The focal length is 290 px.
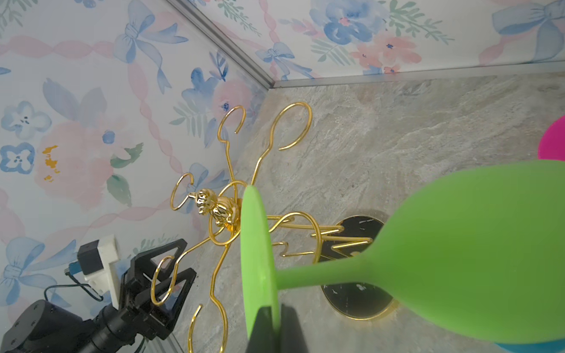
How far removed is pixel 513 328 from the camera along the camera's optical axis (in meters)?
0.117

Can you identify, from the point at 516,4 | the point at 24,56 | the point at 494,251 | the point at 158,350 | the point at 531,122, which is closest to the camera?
the point at 494,251

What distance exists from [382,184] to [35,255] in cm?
73.7

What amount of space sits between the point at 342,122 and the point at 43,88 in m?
0.633

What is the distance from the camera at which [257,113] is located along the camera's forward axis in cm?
94.2

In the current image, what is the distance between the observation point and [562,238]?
116mm

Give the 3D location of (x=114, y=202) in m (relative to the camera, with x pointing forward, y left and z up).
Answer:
(0.704, 0.415, -0.057)

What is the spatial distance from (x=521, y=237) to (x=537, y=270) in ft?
0.039

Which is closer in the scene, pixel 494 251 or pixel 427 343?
pixel 494 251

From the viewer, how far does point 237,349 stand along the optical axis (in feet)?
1.989

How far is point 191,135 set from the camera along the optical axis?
811mm

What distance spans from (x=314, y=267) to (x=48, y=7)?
74.4 cm

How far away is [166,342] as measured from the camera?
76.6 cm

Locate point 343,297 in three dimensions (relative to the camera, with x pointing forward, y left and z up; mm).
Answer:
(478, -98, -182)

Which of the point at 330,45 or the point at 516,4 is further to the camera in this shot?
the point at 330,45

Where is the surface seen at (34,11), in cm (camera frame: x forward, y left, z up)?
(54.2, 49.2, 31.0)

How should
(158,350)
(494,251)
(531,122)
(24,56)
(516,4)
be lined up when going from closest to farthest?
(494,251) → (516,4) → (531,122) → (24,56) → (158,350)

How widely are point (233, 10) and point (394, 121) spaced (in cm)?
45.1

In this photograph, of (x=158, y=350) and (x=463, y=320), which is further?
(x=158, y=350)

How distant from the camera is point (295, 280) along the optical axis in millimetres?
120

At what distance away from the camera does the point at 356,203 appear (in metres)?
0.546

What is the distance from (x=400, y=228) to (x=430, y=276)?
0.070ft

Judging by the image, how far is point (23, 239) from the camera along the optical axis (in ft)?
1.968
